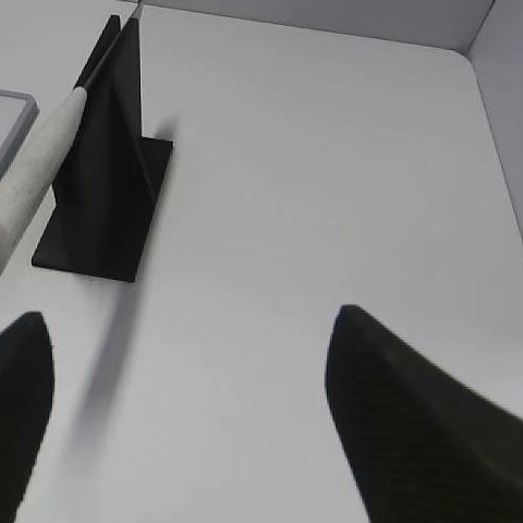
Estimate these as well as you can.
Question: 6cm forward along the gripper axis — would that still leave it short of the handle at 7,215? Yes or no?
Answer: yes

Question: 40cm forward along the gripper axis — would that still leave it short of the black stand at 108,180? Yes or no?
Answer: no

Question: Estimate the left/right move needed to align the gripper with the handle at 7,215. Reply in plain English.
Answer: Lining my fingers up with the handle at 7,215 takes a sideways move of 8.3cm left.

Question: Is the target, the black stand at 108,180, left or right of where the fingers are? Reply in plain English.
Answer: Relative to the end effector, the black stand at 108,180 falls on the left.

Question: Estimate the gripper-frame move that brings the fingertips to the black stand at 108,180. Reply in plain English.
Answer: The TCP reaches the black stand at 108,180 after a tool-frame translation of 5.8cm left, 4.8cm down and 27.8cm forward.

